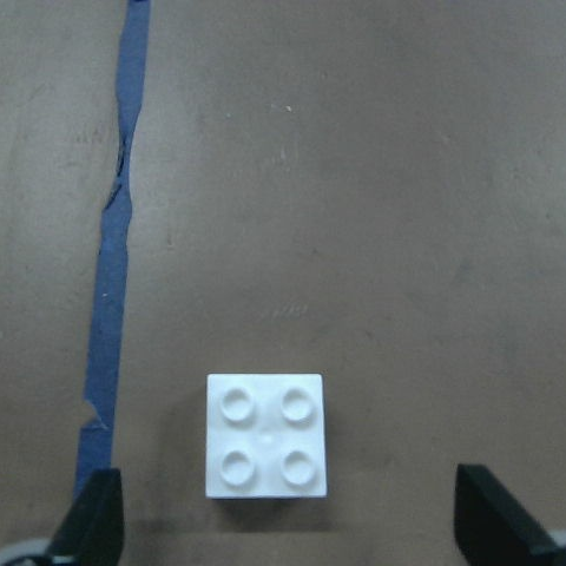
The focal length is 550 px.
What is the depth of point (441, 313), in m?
0.176
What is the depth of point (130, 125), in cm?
19.1
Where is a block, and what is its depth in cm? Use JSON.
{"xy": [264, 418], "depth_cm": 14.7}
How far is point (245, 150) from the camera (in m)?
0.190
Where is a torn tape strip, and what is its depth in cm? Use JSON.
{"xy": [94, 448], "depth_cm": 16.3}
